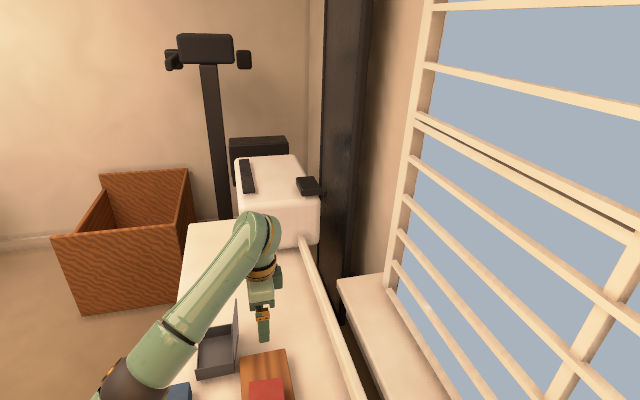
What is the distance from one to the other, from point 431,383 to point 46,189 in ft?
9.690

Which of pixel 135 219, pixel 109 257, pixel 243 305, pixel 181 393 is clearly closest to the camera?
pixel 181 393

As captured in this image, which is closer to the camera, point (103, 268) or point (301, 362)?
point (301, 362)

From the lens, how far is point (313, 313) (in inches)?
48.56

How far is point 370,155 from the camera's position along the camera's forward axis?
5.352 feet

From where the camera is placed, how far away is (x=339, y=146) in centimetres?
165.9

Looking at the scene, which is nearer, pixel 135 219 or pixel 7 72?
pixel 7 72

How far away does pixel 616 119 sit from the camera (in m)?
0.507

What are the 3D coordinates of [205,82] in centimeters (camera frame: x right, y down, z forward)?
(-65.2, -66.9, 192.6)

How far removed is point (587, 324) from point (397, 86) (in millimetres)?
1003

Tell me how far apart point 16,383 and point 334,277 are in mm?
1727

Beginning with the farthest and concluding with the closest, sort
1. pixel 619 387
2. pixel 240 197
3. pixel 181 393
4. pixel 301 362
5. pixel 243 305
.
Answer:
pixel 240 197 > pixel 243 305 > pixel 301 362 > pixel 181 393 > pixel 619 387

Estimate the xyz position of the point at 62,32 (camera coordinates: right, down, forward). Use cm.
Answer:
(-165.5, -107.6, 217.3)

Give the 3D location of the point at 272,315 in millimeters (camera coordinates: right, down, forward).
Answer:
(-171, 417, 1220)

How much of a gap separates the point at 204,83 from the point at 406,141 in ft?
4.419

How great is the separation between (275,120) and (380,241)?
1.588 meters

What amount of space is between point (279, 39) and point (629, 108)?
2.423 m

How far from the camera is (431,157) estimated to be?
3.246 ft

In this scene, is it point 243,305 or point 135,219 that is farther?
point 135,219

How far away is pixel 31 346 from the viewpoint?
6.312 ft

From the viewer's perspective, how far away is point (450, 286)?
928mm

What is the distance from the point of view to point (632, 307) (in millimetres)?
510

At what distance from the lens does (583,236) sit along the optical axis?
1.878ft
